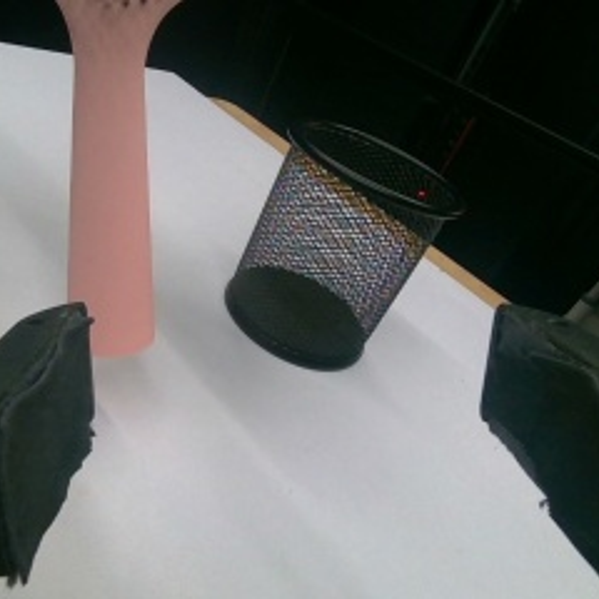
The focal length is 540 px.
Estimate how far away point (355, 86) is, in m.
1.589
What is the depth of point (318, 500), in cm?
20.7
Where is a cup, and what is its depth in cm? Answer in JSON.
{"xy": [360, 205], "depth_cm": 22.7}
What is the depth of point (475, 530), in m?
0.223
